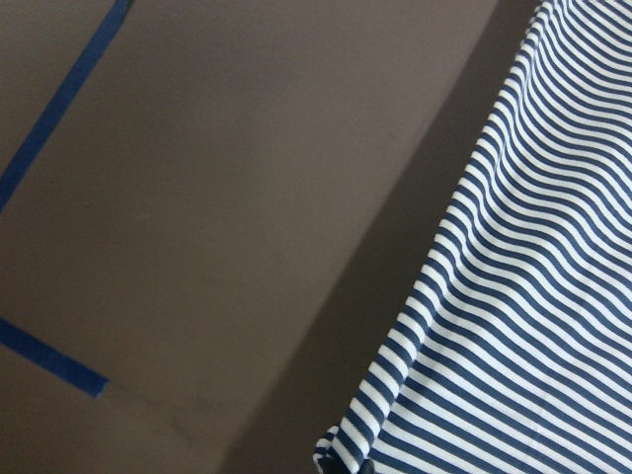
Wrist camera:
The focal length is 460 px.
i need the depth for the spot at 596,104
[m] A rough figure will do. The distance from the camera to the spot at 596,104 is 0.24 m.
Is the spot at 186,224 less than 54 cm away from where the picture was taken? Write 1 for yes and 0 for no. 1
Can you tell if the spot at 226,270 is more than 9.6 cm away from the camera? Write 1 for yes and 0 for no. 1
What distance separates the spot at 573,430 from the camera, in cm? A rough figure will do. From the viewpoint of this photo, the spot at 573,430 is 20 cm away.
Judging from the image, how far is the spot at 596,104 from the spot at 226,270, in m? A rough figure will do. Taking depth into account, the spot at 596,104 and the spot at 226,270 are 0.21 m apart.
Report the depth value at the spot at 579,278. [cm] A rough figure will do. The estimated depth of the spot at 579,278 from the camera is 22 cm.
